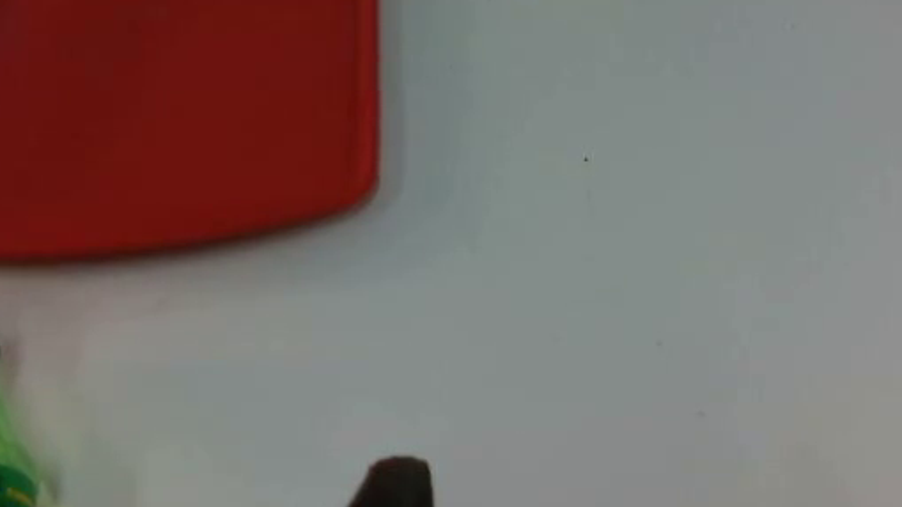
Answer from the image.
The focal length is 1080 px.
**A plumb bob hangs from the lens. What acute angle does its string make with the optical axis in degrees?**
about 39°

